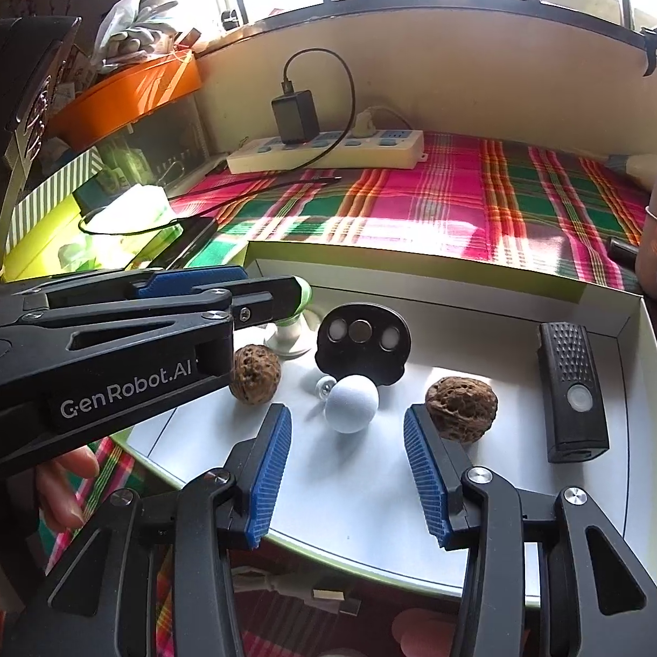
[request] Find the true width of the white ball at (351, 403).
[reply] ~2.1cm
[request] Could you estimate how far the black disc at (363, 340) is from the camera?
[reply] ~14.9cm
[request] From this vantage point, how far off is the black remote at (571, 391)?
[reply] ~11.5cm
